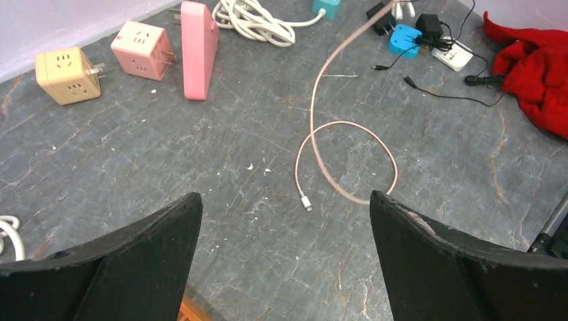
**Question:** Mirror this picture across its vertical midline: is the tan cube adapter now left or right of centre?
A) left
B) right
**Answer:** B

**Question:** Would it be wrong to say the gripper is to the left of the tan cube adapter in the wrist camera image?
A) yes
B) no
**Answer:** A

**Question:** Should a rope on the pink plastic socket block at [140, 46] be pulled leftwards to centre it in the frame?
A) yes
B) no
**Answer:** B

